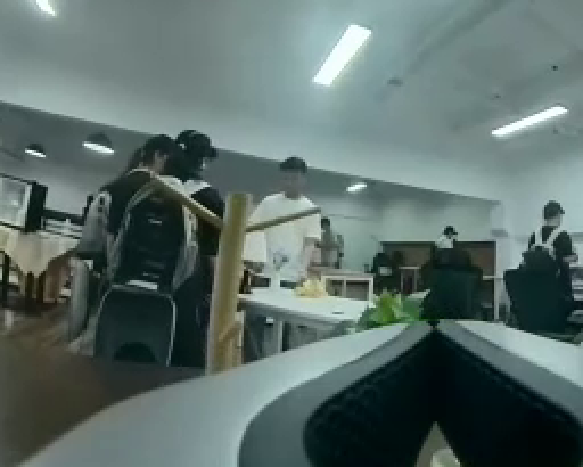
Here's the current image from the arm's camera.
**Where along the depth axis is the spot at pixel (181,244), counting from the camera? In feet, please. Format: JSON**
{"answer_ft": 4.8}

**Report the depth value at the spot at pixel (294,128). In feet, please. Format: JSON**
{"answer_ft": 15.6}

**Measure the straight-line distance from the spot at pixel (237,181) to the spot at pixel (126,74). In feet, please. Format: JSON**
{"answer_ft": 7.3}

